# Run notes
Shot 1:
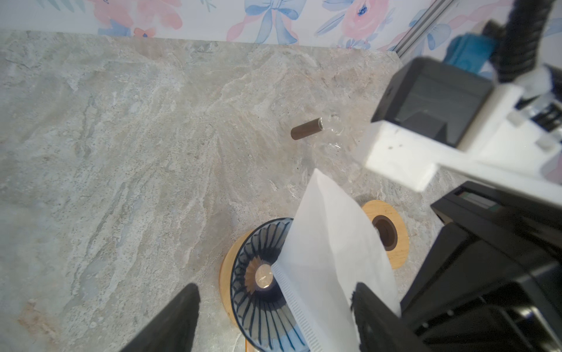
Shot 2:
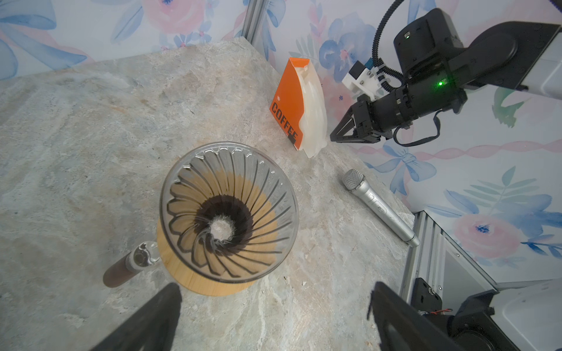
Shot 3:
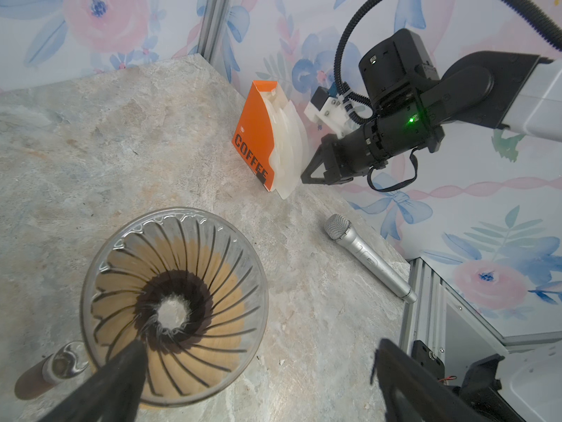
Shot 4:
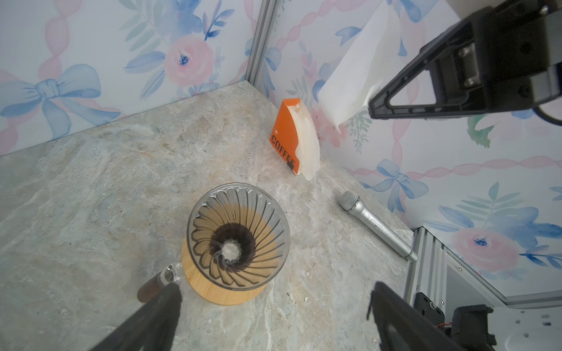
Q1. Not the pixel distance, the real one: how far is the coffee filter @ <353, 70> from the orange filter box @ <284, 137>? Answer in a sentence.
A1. The direct distance between the coffee filter @ <353, 70> and the orange filter box @ <284, 137> works out to 33.4 centimetres.

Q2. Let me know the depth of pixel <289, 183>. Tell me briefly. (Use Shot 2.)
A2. From the lens, pixel <289, 183> is about 18.9 centimetres away.

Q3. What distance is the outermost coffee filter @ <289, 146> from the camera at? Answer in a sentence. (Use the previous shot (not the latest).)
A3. The outermost coffee filter @ <289, 146> is at a depth of 41.0 centimetres.

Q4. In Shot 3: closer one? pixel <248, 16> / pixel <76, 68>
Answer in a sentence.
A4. Comparing pixel <248, 16> with pixel <76, 68>, the nearer to the camera is pixel <76, 68>.

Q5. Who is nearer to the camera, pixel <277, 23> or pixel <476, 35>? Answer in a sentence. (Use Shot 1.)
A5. Out of pixel <277, 23> and pixel <476, 35>, closest to the camera is pixel <476, 35>.

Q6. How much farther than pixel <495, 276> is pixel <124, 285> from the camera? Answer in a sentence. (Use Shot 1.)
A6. Taking pixel <495, 276> as the reference, pixel <124, 285> is farther away by 16.2 centimetres.

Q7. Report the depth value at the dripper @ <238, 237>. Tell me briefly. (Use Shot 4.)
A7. From the lens, the dripper @ <238, 237> is about 27.1 centimetres away.

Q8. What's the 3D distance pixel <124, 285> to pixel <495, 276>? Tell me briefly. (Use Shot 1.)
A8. Pixel <124, 285> and pixel <495, 276> are 33.2 centimetres apart.

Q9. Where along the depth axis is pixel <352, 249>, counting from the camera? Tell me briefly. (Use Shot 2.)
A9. Pixel <352, 249> lies at roughly 41.3 centimetres from the camera.

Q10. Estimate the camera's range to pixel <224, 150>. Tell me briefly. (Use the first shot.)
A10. Pixel <224, 150> lies at roughly 34.6 centimetres from the camera.

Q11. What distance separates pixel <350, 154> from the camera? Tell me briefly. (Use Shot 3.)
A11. From the lens, pixel <350, 154> is about 35.9 centimetres away.

